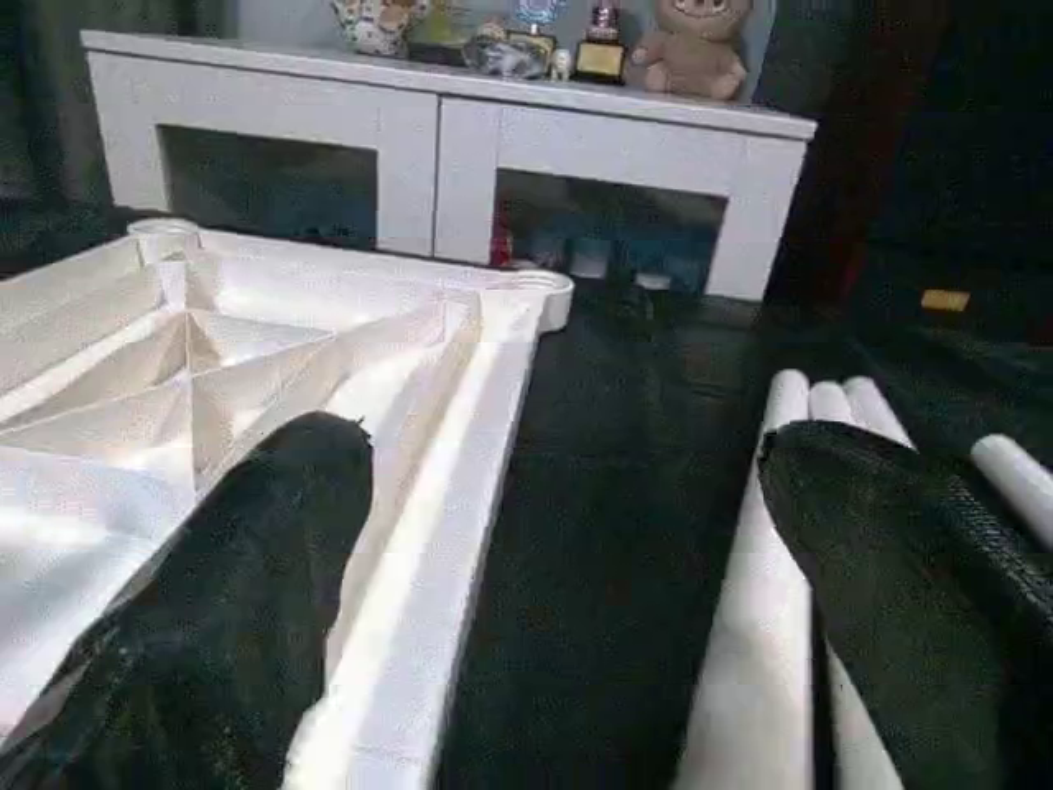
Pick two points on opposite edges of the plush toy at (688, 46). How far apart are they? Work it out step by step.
Physical span ≈ 13.3 cm
Edge pixels: (641, 43), (734, 50)
Apparent span = √((734 − 641)² + (50 − 43)²) = 93 px
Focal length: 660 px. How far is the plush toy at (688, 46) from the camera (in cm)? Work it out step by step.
Distance from the camera = focal length × physical span ÷ apparent span = 660 × 13.3 ÷ 93 = 94.4 cm
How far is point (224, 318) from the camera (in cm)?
41.6
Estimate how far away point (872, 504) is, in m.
0.08
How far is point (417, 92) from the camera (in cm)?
69.7
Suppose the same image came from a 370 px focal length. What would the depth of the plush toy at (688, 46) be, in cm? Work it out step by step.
Distance from the camera = focal length × physical span ÷ apparent span = 370 × 13.3 ÷ 93 = 52.9 cm
